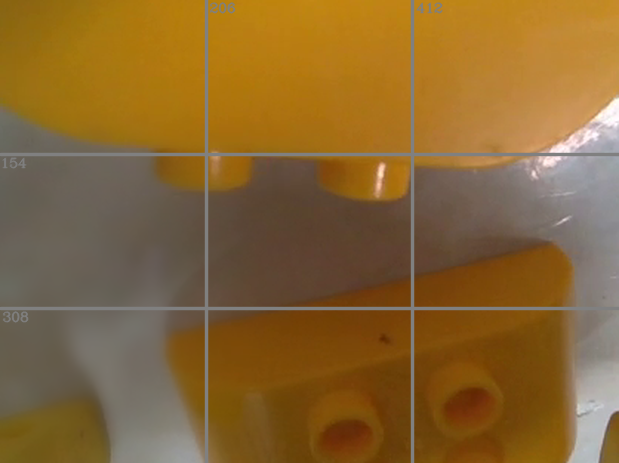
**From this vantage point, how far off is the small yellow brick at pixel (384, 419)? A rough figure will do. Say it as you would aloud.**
Eight centimetres.

